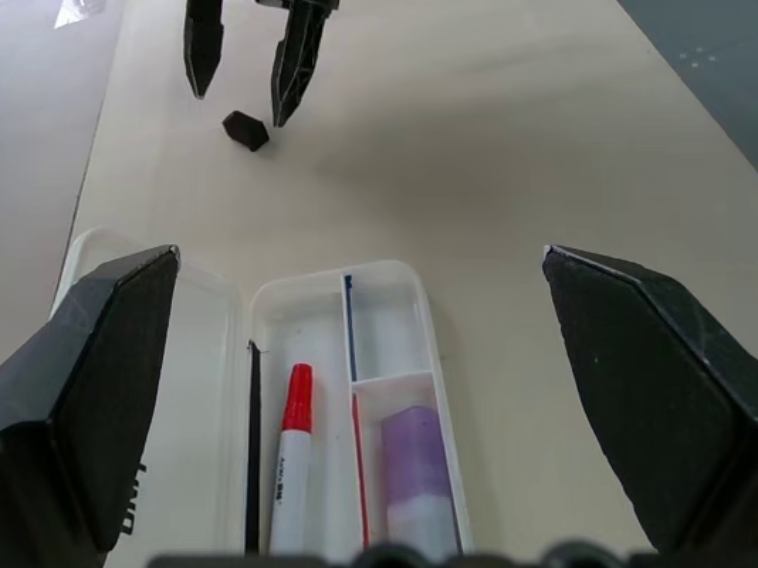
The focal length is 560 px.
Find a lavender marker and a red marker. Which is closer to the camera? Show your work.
Lavender marker: pixel (412, 469), depth ≈ 21.6 cm
Red marker: pixel (293, 446), depth ≈ 23.9 cm
Compare the depths: 21.6 < 23.9
Closer: lavender marker
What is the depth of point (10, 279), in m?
0.376
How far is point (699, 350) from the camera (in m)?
0.065
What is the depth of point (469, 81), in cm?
36.4
